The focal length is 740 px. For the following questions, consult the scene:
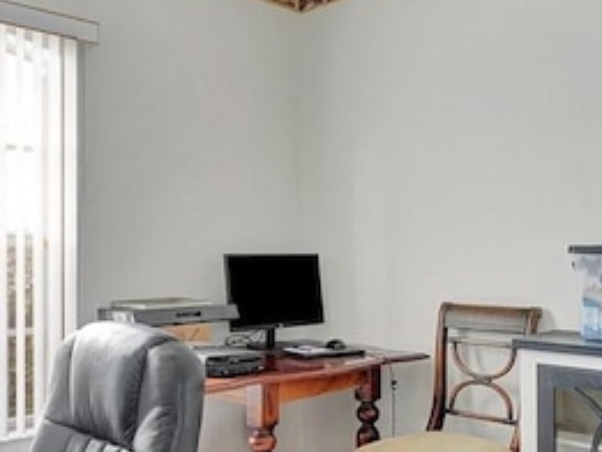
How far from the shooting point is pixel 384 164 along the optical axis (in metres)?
3.57

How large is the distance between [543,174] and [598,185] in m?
0.24

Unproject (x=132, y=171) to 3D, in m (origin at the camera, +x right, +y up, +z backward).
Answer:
(-0.73, 0.23, -3.26)

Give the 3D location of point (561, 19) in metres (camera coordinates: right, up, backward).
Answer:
(1.04, 0.81, -2.99)

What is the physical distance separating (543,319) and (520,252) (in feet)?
0.97

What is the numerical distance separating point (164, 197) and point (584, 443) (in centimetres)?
204

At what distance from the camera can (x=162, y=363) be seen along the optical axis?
4.81 feet

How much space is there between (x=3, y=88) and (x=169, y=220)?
90cm

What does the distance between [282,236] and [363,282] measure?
0.52 m

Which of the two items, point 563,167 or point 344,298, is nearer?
point 563,167

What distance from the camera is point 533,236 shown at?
3.02 meters

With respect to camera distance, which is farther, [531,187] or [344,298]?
[344,298]

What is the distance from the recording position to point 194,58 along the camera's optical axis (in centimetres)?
353

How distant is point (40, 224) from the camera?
2.91 m

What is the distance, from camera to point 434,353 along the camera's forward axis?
3.28 m

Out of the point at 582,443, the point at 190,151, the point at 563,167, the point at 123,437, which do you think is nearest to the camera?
the point at 123,437

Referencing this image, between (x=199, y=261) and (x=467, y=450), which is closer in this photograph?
(x=467, y=450)

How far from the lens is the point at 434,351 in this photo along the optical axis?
3286 mm

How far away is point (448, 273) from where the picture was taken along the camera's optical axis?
3.29 meters

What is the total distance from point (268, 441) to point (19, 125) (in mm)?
1540

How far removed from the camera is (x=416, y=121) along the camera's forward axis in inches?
136

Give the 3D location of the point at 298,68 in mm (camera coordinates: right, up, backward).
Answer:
(-9, 832, -4010)

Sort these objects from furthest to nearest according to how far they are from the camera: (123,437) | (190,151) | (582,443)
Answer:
(190,151) > (582,443) > (123,437)
